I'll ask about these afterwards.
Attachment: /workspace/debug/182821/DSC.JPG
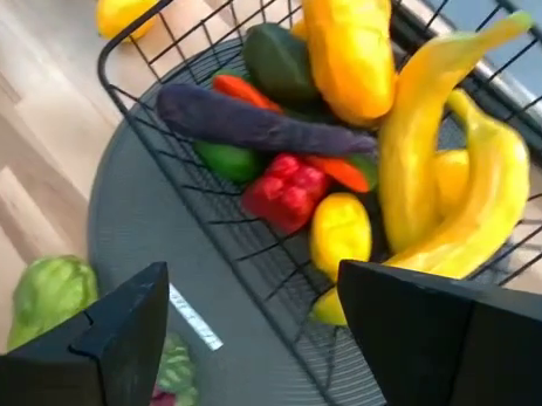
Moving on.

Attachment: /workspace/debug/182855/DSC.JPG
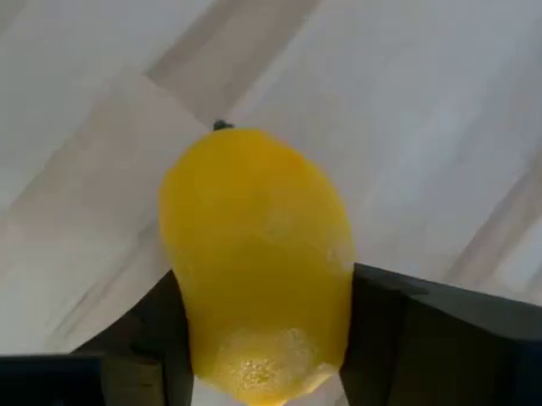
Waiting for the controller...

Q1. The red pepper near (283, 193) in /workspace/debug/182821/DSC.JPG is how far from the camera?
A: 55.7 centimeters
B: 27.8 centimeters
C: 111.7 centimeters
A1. B

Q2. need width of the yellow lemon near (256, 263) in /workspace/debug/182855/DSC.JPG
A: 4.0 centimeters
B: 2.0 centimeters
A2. A

